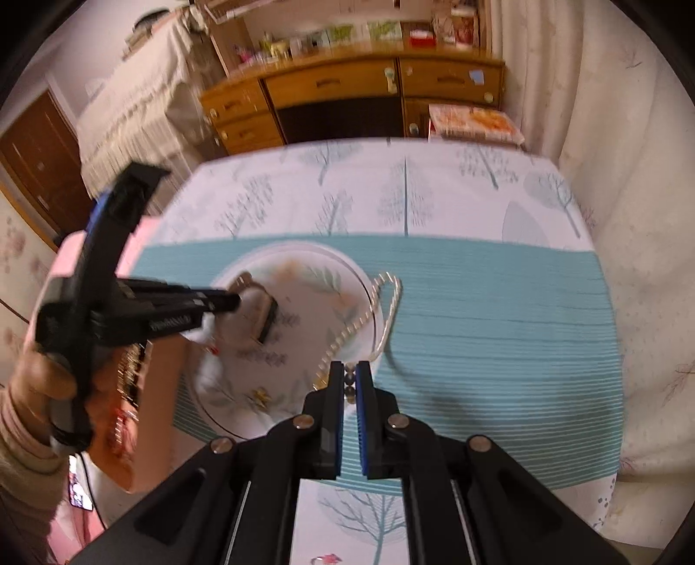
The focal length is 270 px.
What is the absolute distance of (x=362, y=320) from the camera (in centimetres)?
22.2

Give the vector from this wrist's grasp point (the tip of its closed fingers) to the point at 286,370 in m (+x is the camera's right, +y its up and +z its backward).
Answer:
(-0.053, -0.022, -0.084)

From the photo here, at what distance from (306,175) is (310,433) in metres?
0.34

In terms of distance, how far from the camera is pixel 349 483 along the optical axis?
0.16 m

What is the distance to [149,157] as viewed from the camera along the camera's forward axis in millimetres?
956

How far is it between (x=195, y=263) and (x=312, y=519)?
0.31 metres

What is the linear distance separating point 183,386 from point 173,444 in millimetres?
64

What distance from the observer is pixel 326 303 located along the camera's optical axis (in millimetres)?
236

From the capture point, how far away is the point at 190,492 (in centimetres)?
4.6

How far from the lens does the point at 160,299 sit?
0.477 ft

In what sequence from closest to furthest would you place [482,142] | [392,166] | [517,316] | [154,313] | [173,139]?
[154,313]
[517,316]
[392,166]
[482,142]
[173,139]

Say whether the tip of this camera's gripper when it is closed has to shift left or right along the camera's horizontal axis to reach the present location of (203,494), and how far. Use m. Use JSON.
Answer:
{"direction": "left", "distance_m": 0.036}

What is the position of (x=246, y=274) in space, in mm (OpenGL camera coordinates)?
(-101, 25, -247)

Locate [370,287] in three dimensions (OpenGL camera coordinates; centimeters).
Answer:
(1.9, 1.0, -23.6)

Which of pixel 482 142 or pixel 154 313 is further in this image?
pixel 482 142

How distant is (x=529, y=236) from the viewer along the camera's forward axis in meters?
0.23

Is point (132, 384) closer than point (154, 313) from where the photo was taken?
No

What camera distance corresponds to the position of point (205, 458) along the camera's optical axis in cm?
5.7

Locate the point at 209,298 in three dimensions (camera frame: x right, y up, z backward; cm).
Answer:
(-11.3, 0.1, -19.4)

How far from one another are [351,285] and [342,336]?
49 mm

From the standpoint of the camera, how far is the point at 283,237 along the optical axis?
0.941 ft

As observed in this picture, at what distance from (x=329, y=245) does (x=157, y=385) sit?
0.22m

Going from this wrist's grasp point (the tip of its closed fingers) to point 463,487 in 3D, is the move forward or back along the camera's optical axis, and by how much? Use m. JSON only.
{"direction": "back", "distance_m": 0.074}

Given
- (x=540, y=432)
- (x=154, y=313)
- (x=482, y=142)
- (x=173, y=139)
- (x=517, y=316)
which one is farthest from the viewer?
(x=173, y=139)

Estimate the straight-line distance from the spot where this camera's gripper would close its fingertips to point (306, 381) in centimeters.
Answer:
8.9

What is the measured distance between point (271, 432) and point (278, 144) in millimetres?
1188

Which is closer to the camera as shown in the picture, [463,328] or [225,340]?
[463,328]
